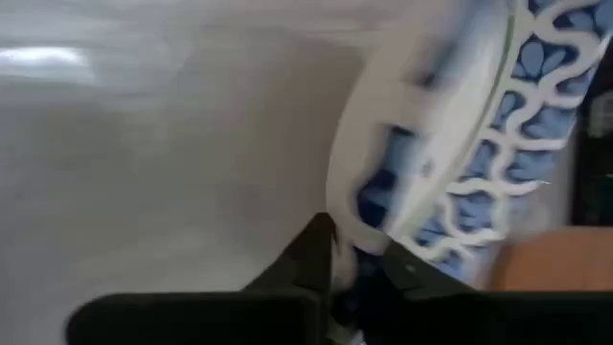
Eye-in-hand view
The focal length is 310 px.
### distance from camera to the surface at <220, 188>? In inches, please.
4.9

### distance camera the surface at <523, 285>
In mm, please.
257

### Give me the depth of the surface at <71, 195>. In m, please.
0.094

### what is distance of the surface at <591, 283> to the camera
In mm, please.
228

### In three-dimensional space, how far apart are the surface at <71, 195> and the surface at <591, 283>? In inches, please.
12.6

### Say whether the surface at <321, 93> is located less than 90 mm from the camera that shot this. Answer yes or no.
No.

